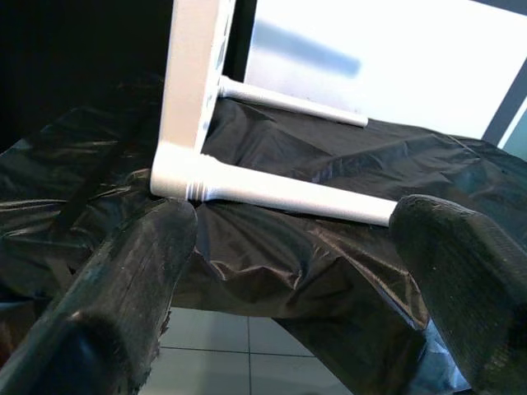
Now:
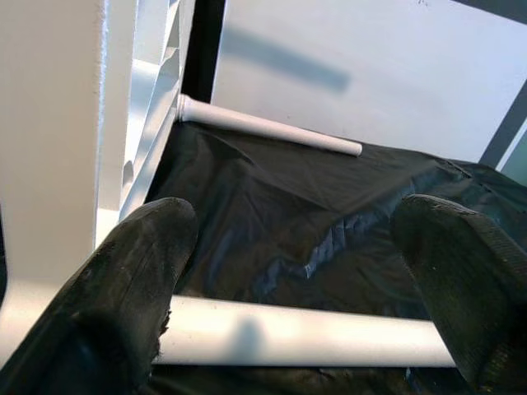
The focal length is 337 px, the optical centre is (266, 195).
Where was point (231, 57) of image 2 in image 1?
[262, 47]
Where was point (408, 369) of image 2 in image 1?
[370, 225]
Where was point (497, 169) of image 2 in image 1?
[499, 145]
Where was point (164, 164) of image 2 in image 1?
[213, 121]
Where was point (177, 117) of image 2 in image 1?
[219, 93]
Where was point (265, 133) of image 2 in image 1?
[287, 106]
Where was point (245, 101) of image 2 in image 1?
[272, 85]
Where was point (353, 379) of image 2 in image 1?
[334, 224]
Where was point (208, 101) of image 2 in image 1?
[242, 81]
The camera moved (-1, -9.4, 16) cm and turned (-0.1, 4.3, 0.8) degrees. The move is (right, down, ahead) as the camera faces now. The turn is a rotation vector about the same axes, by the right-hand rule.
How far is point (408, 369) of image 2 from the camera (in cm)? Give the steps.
In image 1: (370, 225)
Lens distortion: small
With the camera's turn undone = (370, 225) rotated by (0.1, -4.3, -0.8) degrees = (343, 223)
Shift in y = 223 - 369 = -146 px
Pixels from centre = 223 - 195 = 28 px
Depth = (focal length * move down - pixels from centre * move ahead) / shift = (337 * (-9.4) - 28 * 16) / (-146) = (-3167.8 - 448) / (-146) = -3615.8 / (-146) = 24.8 cm
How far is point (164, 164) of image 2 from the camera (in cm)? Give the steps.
In image 1: (213, 121)
Lens distortion: small
With the camera's turn undone = (213, 121) rotated by (0.1, -4.3, -0.8) degrees = (186, 120)
Shift in y = 120 - 164 = -44 px
Pixels from centre = 120 - 195 = -75 px
Depth = (focal length * move down - pixels from centre * move ahead) / shift = (337 * (-9.4) - (-75) * 16) / (-44) = (-3167.8 - (-1200)) / (-44) = -1967.8 / (-44) = 44.7 cm
